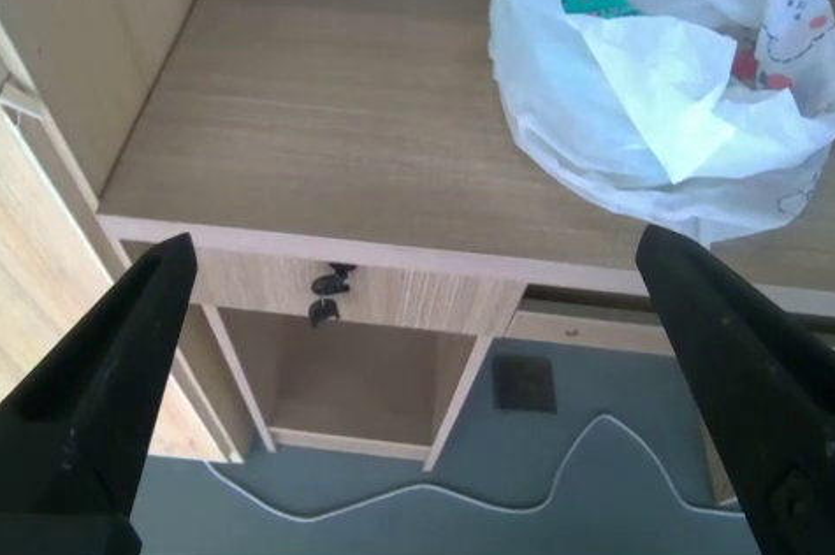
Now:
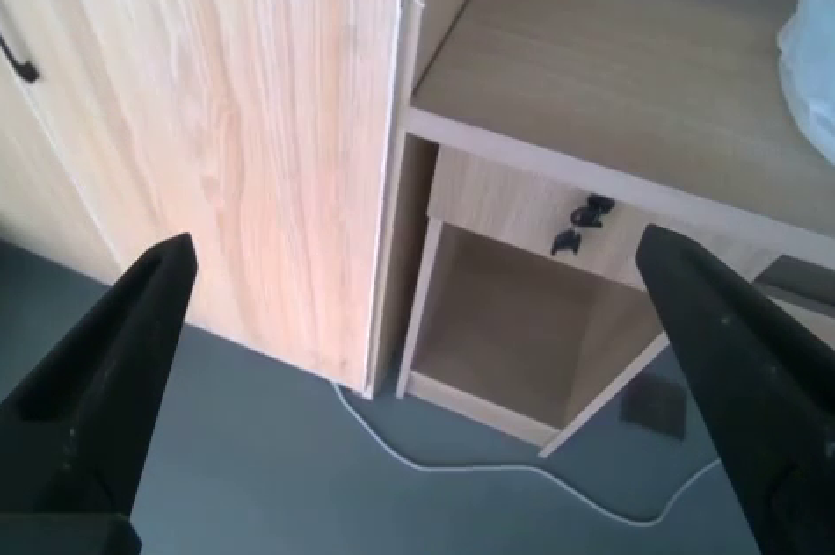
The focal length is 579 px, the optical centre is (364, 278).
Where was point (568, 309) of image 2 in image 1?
hidden
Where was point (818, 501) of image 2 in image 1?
on the gripper
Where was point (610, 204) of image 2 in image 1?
[350, 268]
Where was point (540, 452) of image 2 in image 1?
[424, 466]
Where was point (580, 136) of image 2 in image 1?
[293, 203]
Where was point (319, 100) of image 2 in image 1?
out of view
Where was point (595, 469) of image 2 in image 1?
[480, 468]
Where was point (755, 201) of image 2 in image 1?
[480, 237]
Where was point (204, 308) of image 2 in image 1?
hidden
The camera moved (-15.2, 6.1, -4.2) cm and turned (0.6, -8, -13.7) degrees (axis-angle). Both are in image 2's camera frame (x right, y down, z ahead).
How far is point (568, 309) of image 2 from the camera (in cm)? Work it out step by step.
In image 1: hidden, so can't triangulate
Depth by eye ≈ 102.4 cm
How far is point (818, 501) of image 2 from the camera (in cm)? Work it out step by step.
In image 1: it moves with the camera, so can't triangulate
Depth by eye ≈ 7.6 cm
